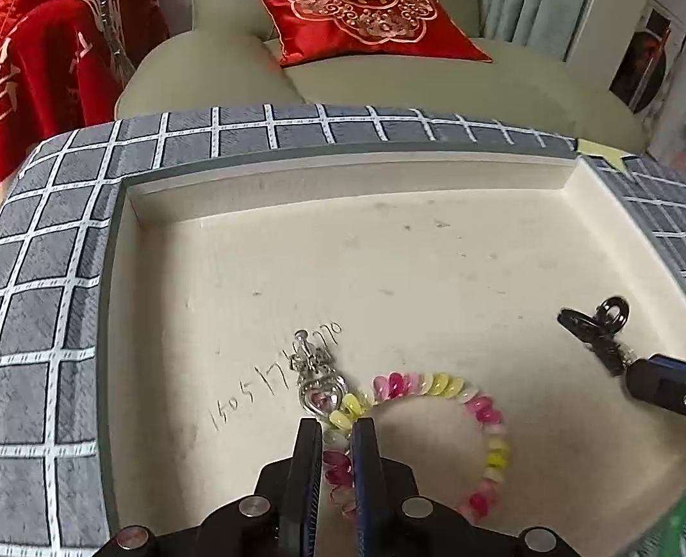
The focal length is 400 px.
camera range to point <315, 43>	24.2 inches
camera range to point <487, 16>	37.9 inches
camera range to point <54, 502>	4.0 inches
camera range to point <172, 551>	2.4 inches
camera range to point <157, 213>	7.2 inches
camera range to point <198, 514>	4.3 inches
